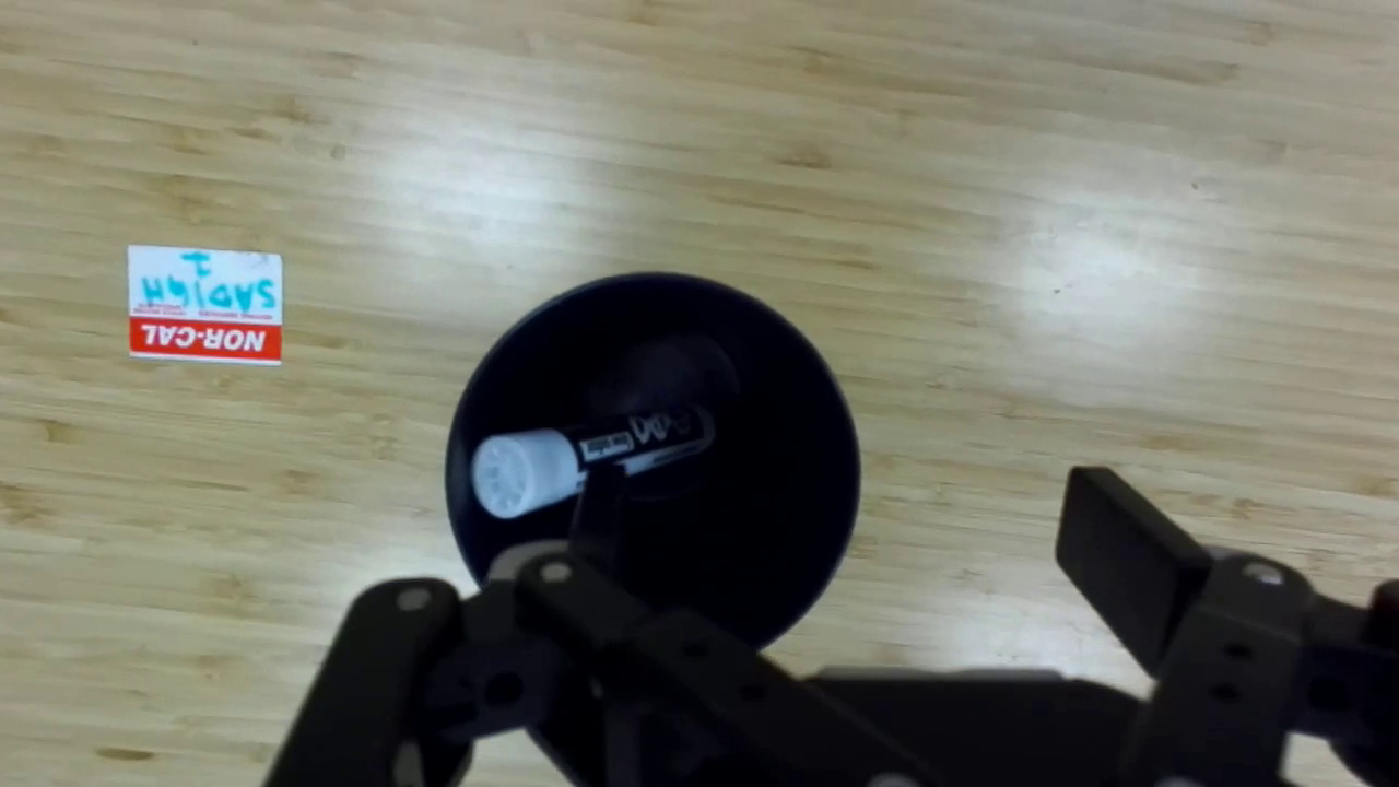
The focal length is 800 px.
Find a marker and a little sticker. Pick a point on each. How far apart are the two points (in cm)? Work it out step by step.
Marker: at (611, 443), depth ~ 20.1 cm
Little sticker: at (207, 305), depth ~ 27.3 cm
Gap in the image plane ~ 15.2 cm
Depth gap = 27.3 - 20.1 = 7.2 cm
Straight-line distance = sqrt(gap in the image plane**2 + depth gap**2) = sqrt(15.2**2 + 7.2**2) = 16.8 cm
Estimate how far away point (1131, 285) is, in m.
0.29
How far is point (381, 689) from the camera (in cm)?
9.0
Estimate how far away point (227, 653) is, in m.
0.29
